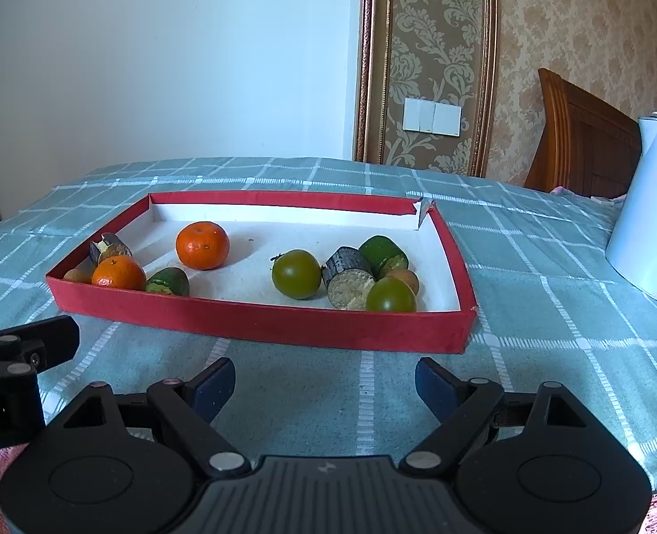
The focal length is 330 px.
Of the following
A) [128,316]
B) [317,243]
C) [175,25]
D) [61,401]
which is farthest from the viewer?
[175,25]

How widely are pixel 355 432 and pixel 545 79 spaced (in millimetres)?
1173

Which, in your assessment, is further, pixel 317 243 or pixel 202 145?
pixel 202 145

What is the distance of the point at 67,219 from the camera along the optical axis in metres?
0.37

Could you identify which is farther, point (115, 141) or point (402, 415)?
point (115, 141)

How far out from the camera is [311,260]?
23.1 cm

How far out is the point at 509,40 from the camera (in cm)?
74.8

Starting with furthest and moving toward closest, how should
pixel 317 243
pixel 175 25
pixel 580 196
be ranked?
pixel 580 196 → pixel 175 25 → pixel 317 243

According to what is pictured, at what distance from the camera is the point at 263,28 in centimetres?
69.2

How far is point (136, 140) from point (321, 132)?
51.9cm

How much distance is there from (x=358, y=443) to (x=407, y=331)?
0.07 meters

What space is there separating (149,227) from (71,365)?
208mm

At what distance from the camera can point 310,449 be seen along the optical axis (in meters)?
0.14

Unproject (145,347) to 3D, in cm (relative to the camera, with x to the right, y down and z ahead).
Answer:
(-11.7, 5.0, 18.7)

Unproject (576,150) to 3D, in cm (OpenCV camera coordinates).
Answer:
(82.0, -39.6, 83.5)

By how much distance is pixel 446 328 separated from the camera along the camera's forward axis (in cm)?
18.3

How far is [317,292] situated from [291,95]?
73.2 cm

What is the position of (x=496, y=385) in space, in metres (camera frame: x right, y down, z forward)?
(0.048, 0.033, 0.082)

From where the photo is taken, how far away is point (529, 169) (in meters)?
0.96

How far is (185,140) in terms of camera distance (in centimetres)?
80.2

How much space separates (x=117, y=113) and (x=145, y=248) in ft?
2.33

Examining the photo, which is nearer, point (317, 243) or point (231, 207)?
point (317, 243)

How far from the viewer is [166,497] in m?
0.04
